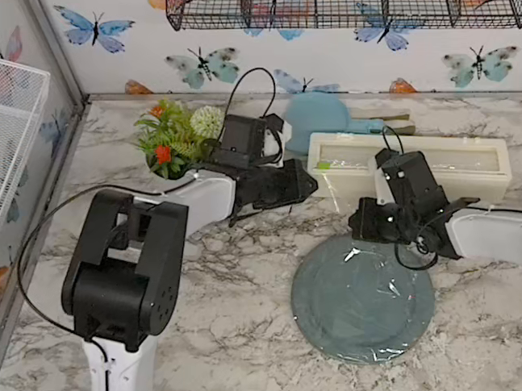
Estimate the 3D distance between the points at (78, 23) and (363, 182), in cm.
61.6
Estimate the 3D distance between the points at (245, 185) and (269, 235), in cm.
23.6
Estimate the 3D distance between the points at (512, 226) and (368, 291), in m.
0.338
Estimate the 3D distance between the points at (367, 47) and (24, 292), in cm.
79.8
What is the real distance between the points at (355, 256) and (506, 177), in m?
0.282
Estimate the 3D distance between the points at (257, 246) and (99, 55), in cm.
50.4
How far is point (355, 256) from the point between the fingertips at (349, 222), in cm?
7.2
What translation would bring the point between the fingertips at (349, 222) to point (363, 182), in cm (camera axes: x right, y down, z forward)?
2.3, -6.8, -0.9
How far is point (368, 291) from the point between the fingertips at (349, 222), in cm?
13.3
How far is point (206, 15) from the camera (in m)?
1.000
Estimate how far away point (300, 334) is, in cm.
90.0
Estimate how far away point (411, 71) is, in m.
1.232
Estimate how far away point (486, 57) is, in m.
1.213
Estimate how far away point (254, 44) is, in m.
1.176
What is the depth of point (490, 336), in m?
0.918
